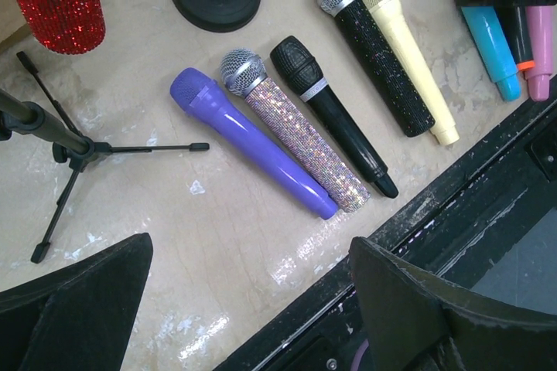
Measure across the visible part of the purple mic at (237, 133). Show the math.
True size ≈ 22.8 cm
Edges: (178, 75), (323, 218)
Size in the image = √((323 − 178)² + (218 − 75)²) = 204 px
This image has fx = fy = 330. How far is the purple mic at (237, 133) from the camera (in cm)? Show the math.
Depth = focal length × true size / size in the image = 330 × 22.8 / 204 = 36.9 cm
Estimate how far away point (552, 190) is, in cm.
50.2
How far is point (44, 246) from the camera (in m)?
0.335
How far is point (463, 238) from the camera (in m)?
0.463
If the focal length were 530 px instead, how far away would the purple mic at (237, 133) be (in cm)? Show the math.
Depth = focal length × true size / size in the image = 530 × 22.8 / 204 = 59.2 cm
